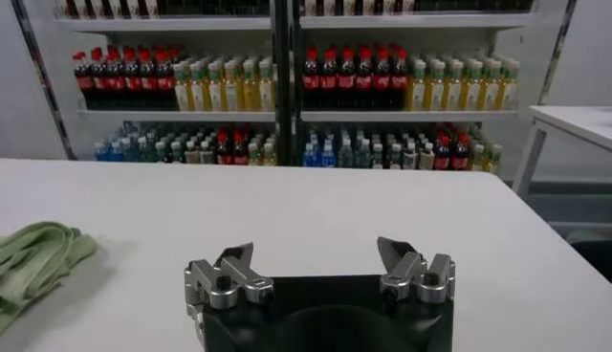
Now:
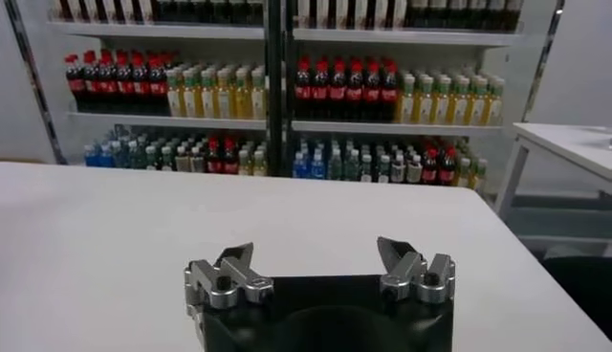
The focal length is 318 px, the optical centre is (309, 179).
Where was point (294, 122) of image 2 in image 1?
[303, 113]
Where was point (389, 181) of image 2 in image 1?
[402, 169]
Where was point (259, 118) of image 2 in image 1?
[268, 109]
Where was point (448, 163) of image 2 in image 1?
[461, 150]
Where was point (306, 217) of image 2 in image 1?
[323, 205]
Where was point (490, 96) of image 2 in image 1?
[504, 79]
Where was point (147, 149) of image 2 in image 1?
[157, 145]
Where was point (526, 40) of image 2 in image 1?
[542, 20]
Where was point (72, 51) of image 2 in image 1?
[79, 48]
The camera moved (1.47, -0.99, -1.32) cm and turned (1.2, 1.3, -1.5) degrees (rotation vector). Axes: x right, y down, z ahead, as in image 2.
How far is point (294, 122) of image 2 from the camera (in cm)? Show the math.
Same point in image 1: (303, 113)
Lens distortion: small
Corrected for the turn = (303, 113) rotated by (-1.2, -1.3, 1.5) degrees = (297, 120)
Disparity in x = 297 - 294 = 3 px, too small to triangulate
Depth by eye: about 131.6 cm
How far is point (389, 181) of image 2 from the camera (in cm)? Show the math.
Same point in image 1: (402, 169)
Lens distortion: small
Corrected for the turn = (402, 169) rotated by (-1.2, -1.3, 1.5) degrees = (394, 178)
Disparity in x = 394 - 389 = 5 px, too small to triangulate
Depth by eye: about 143.7 cm
